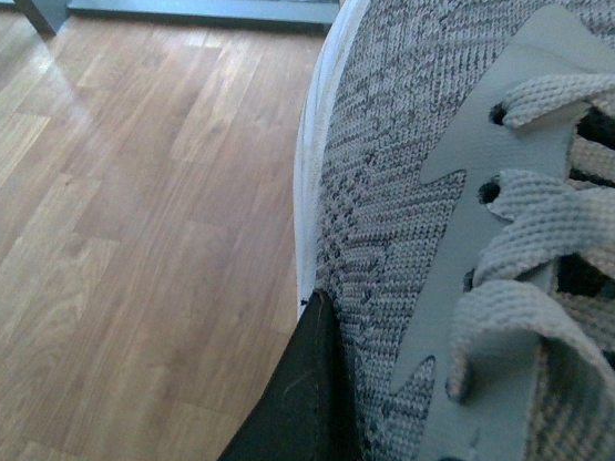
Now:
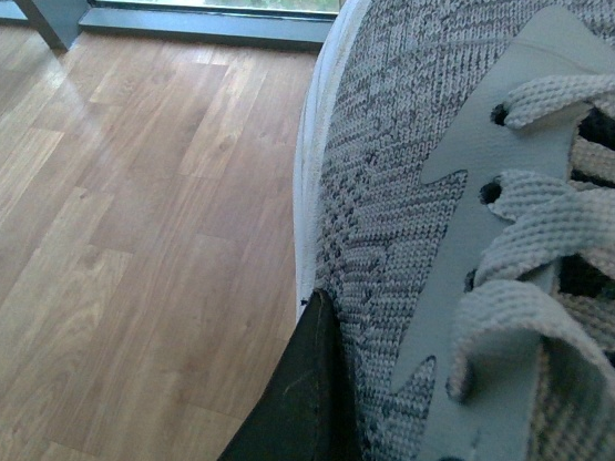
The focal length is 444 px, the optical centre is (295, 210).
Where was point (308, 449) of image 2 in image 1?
on the gripper
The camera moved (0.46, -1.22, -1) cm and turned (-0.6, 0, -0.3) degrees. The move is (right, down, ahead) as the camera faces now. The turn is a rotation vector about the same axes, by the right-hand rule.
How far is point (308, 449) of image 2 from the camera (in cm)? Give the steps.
Same point in image 1: it moves with the camera, so can't triangulate
Depth by eye ≈ 5.8 cm
